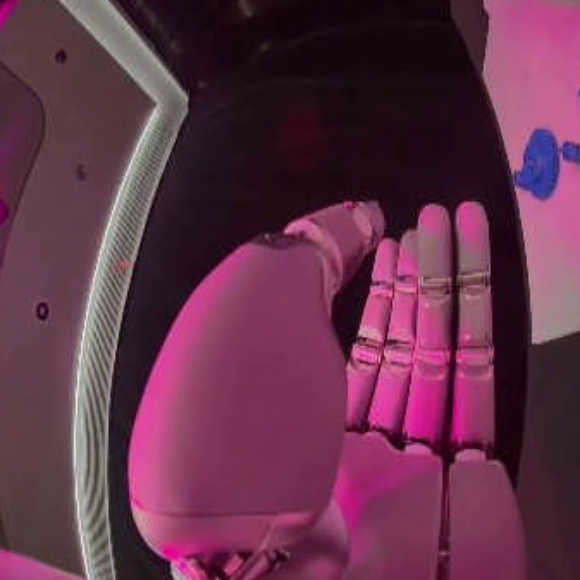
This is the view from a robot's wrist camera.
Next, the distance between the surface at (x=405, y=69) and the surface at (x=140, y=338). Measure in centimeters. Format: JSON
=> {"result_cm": 156.6}
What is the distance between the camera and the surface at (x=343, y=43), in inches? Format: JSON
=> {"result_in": 35.2}
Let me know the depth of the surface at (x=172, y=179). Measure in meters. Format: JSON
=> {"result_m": 1.282}
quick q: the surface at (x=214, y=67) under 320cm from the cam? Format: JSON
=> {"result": true}
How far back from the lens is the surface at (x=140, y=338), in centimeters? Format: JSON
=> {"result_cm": 107.7}
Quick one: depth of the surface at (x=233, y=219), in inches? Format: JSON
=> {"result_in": 36.5}
